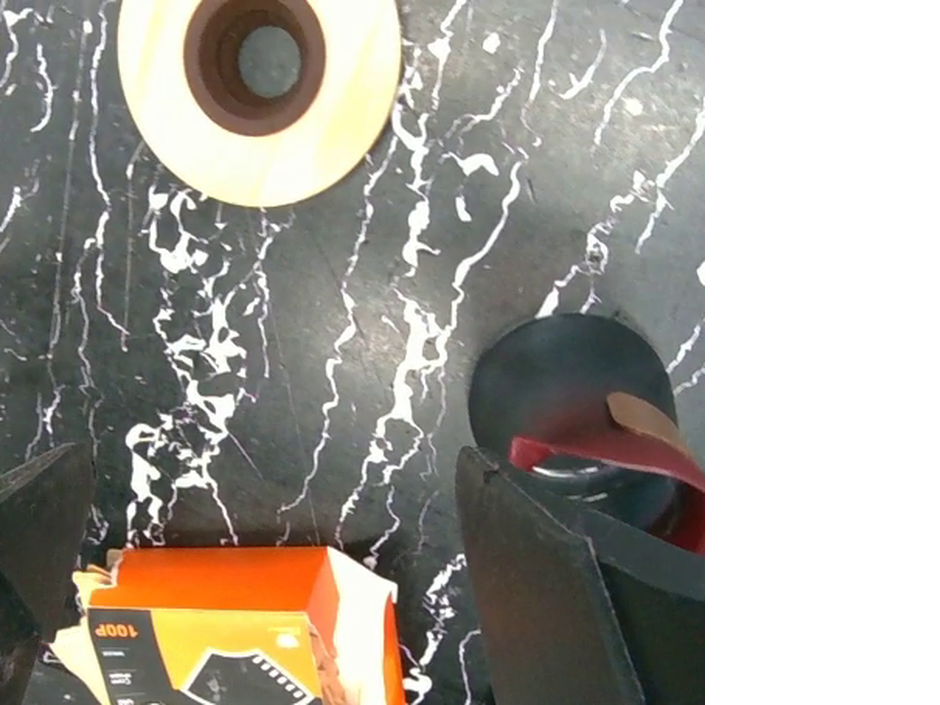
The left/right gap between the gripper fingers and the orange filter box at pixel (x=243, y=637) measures 2.4 cm left.
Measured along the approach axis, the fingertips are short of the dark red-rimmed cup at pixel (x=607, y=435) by 4.5 cm.
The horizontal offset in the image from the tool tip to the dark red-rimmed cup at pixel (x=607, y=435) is 10.9 cm right.
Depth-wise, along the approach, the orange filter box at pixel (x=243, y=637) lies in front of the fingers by 4.1 cm.
